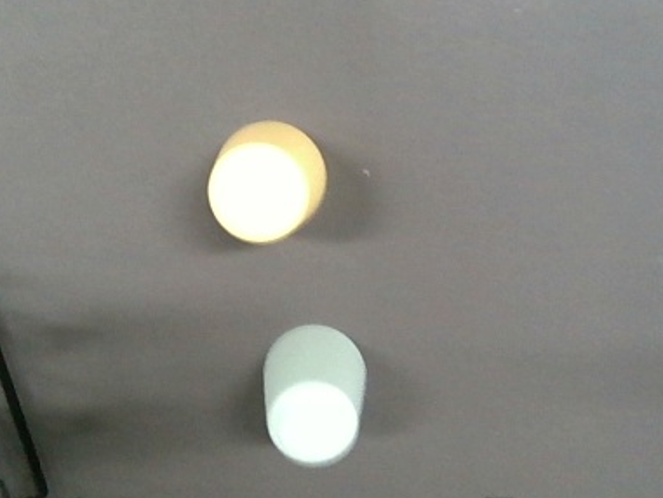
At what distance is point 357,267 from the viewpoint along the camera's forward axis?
19.06 inches

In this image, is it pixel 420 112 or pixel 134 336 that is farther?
pixel 134 336

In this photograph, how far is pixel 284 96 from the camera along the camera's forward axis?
457 mm

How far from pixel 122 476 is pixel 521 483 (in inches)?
12.38

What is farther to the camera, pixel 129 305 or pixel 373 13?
pixel 129 305

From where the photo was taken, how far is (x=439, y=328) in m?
0.496

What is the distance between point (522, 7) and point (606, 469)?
35.1cm

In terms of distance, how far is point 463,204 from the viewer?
0.476 m

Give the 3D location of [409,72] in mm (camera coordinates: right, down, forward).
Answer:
(52, -117, 455)

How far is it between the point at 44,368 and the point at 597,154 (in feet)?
1.403

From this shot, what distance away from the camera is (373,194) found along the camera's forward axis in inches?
18.62

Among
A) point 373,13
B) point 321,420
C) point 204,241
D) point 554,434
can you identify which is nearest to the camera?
point 321,420

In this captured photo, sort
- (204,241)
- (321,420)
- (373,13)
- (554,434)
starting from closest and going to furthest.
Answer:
(321,420)
(373,13)
(204,241)
(554,434)

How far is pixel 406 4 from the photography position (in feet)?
1.462

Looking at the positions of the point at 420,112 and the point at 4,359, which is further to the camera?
the point at 4,359

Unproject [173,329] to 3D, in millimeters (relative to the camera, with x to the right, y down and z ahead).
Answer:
(-117, 60, 491)

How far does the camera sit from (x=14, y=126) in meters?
0.456

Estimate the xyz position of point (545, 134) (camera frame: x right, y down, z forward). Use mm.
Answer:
(146, -77, 466)

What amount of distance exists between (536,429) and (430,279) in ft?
0.486

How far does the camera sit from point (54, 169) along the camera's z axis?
463 mm

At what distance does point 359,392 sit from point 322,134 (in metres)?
0.176

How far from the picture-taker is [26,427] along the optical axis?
0.505 m

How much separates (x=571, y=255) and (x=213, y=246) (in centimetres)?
25.6
